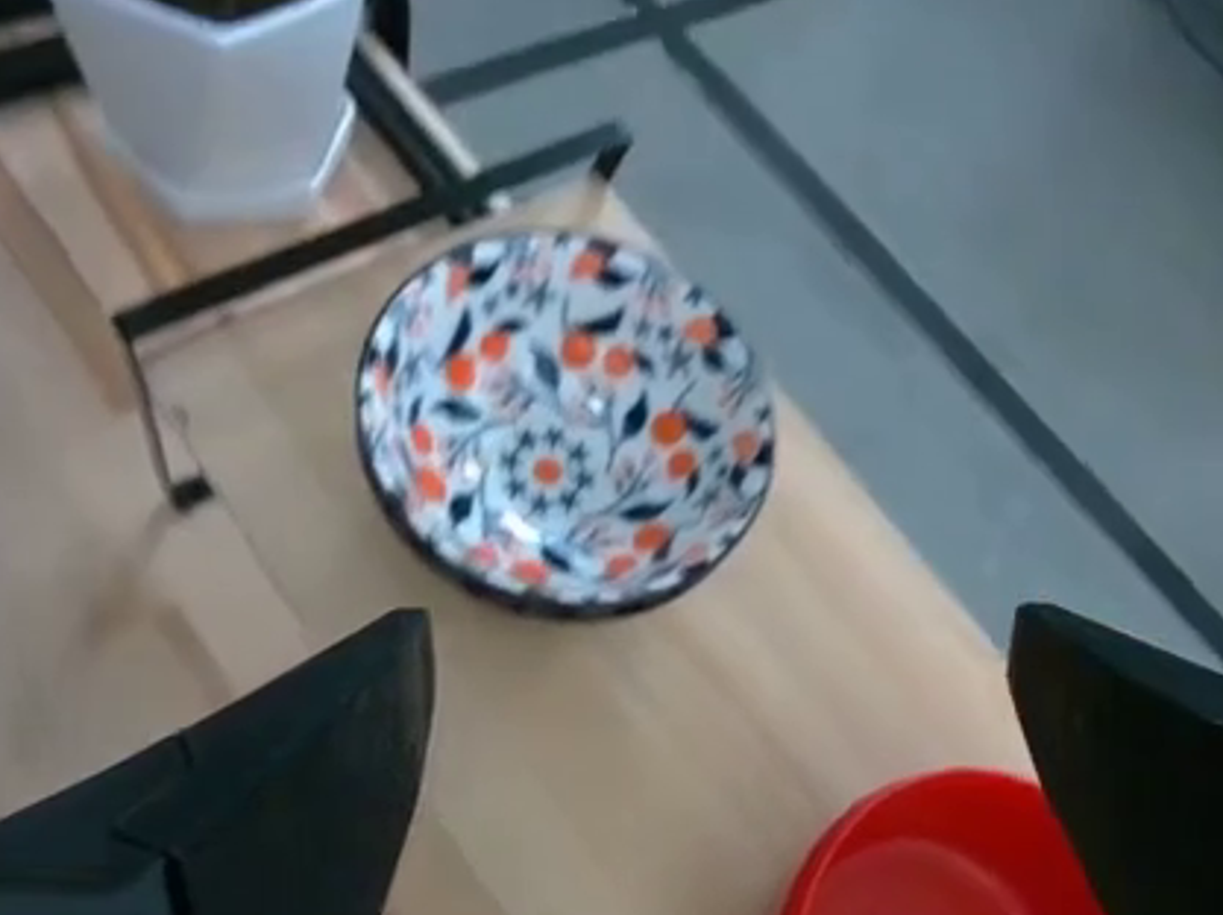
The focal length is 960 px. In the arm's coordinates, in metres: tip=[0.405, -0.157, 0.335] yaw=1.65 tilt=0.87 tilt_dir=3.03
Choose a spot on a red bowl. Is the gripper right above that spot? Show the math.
Red bowl: at (986, 898)
Going straight down, the gripper lands at: (552, 876)
Error right in the picture ≈ 0.134 m
Error up in the picture ≈ -0.005 m
Picture right, in the arm's axes = (cos(yaw), sin(yaw)) = (cos(1.65), sin(1.65)) = (-0.079, 0.997)
Picture up, in the arm's axes = (-sin(yaw), cos(yaw)) = (-0.997, -0.079)
Move = error right · picture right + error up · picture up = 0.134 · (-0.079, 0.997) + (-0.005) · (-0.997, -0.079) = (-0.006, 0.134) m
Target = tip + move = (0.405, -0.157) + (-0.006, 0.134) = (0.399, -0.023) m
Distance to move = √((-0.006)² + 0.134²) = 0.134 m
Lined up (within 0.02 m)? 0.134 ≥ 0.02, so no
